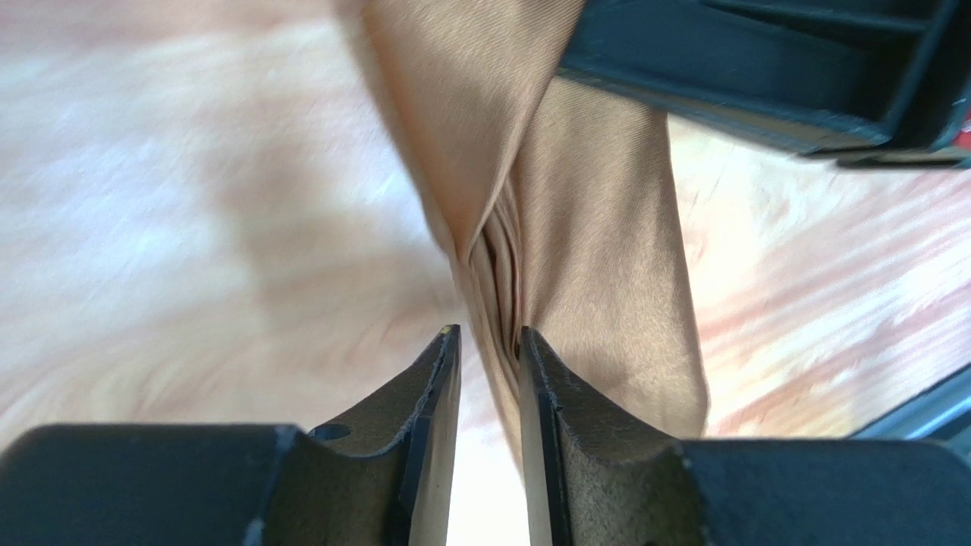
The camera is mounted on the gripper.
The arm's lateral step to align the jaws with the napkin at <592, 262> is 4 centimeters to the right.
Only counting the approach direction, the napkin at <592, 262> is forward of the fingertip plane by 4 centimeters.
